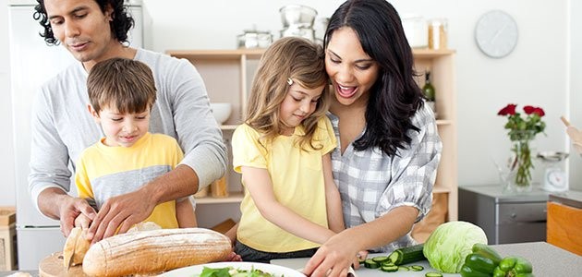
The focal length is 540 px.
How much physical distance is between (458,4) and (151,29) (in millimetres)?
2250

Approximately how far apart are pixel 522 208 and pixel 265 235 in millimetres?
2464

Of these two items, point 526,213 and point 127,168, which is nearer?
point 127,168

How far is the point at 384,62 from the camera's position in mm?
1480

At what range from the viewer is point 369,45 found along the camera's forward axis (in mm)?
1456

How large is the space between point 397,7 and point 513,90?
3.67 ft

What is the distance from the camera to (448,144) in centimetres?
371

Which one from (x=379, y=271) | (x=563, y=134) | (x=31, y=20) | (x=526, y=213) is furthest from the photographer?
(x=563, y=134)

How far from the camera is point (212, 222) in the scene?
3844 millimetres

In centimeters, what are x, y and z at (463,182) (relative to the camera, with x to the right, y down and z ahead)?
(132, 34, 414)

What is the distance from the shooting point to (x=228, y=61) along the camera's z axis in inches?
149

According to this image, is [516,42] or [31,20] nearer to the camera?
[31,20]

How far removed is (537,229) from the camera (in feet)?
11.7

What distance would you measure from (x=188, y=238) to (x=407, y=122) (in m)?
0.75

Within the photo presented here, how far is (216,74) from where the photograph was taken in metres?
3.79

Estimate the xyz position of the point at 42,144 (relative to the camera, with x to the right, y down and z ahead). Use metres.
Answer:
(-0.78, 0.02, 1.68)

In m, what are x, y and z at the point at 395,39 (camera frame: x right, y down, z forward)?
(0.29, -0.27, 1.49)

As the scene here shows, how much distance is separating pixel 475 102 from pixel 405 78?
2774 millimetres

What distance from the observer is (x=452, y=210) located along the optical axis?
12.1 feet

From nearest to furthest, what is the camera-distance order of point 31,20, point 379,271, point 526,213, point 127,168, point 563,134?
point 379,271, point 127,168, point 31,20, point 526,213, point 563,134

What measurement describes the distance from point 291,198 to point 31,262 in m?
2.05

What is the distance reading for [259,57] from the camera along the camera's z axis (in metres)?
3.66

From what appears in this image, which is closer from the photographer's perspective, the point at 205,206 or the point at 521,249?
the point at 521,249
